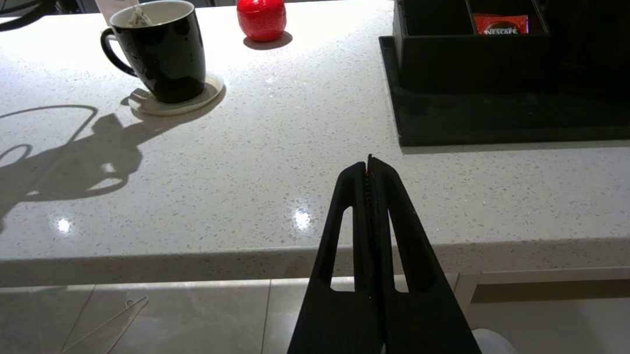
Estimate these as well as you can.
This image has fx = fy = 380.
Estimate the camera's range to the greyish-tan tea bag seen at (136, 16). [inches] 17.7 inches
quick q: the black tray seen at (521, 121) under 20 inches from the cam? yes
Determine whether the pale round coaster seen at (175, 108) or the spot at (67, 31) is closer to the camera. the pale round coaster seen at (175, 108)
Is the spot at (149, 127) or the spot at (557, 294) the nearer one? the spot at (149, 127)
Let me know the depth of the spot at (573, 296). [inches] 42.0 inches
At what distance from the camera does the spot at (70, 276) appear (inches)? 11.9 inches
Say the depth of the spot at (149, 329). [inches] 45.1 inches
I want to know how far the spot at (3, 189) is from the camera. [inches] 14.3 inches
